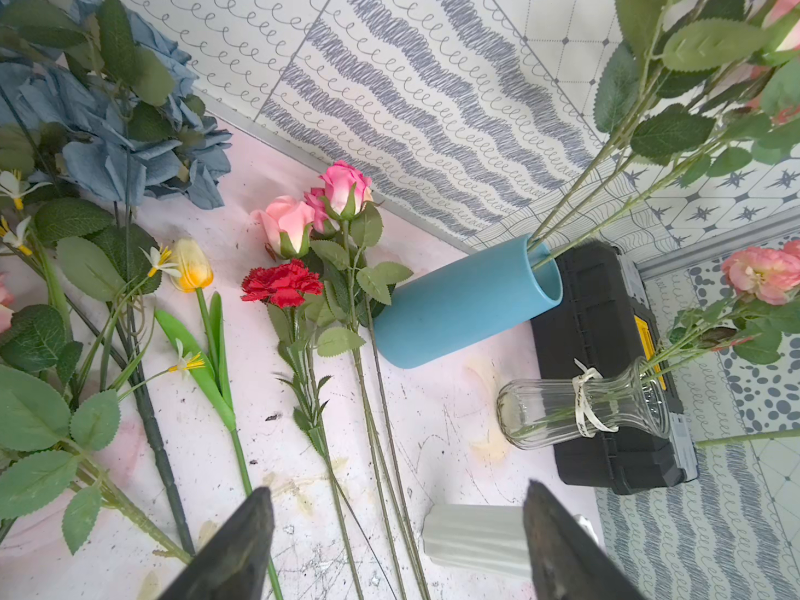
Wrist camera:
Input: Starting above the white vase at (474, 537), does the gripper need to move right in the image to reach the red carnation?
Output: No.
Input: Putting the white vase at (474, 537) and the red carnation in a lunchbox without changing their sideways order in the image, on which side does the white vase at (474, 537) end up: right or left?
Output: Right.
